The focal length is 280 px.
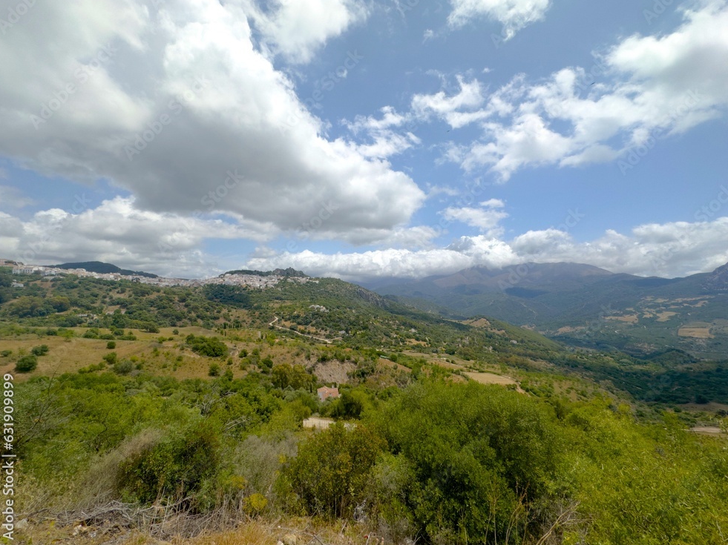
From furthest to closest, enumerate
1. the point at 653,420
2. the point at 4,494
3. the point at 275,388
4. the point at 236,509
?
the point at 653,420 > the point at 275,388 > the point at 236,509 > the point at 4,494

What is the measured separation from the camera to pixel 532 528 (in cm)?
1201

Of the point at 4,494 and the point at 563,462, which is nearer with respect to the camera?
the point at 4,494

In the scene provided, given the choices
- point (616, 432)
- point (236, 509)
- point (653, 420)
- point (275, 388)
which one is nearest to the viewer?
point (236, 509)

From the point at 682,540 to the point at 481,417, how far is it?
8.45 metres

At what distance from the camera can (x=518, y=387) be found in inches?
2680

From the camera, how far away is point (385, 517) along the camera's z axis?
10673 mm

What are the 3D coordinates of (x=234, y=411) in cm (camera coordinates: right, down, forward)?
(-994, 1102, 2154)

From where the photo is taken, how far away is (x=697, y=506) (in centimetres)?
665

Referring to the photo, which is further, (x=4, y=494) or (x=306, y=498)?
(x=306, y=498)

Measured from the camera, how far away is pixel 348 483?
40.3 feet

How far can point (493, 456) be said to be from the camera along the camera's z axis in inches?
470

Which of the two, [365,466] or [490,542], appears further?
[365,466]

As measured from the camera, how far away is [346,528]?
9.99 m

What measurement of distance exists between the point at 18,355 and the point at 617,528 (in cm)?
7062

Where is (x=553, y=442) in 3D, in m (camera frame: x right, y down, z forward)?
(9.05, 8.29, 13.42)

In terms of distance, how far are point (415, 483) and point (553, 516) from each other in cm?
545

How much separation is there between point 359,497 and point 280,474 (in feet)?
11.9

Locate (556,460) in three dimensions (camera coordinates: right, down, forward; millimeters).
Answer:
(8808, 8829, 12894)

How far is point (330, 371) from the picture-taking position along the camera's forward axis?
61755mm

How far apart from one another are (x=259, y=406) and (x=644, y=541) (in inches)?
1127

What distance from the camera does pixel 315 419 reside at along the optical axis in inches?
1528

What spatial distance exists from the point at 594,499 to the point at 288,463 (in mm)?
11894
